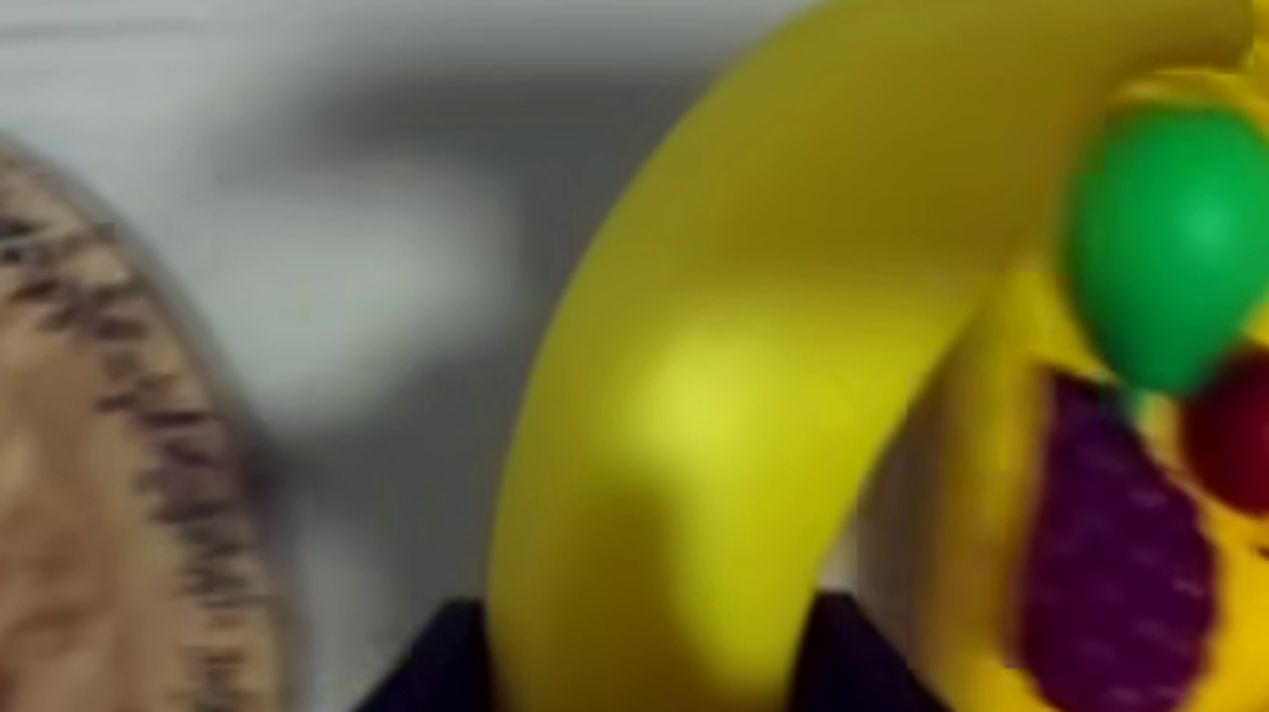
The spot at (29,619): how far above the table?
roughly 0.0 cm
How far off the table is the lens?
roughly 31.6 cm
